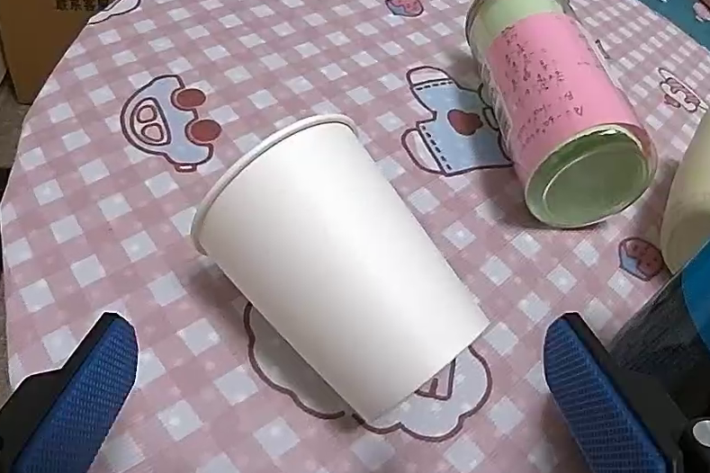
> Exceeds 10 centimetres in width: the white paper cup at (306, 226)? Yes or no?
No.
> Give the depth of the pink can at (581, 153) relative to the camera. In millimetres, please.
218 millimetres.
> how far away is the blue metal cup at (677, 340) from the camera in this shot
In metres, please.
0.137 metres.
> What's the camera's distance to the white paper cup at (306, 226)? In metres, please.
0.162 metres.
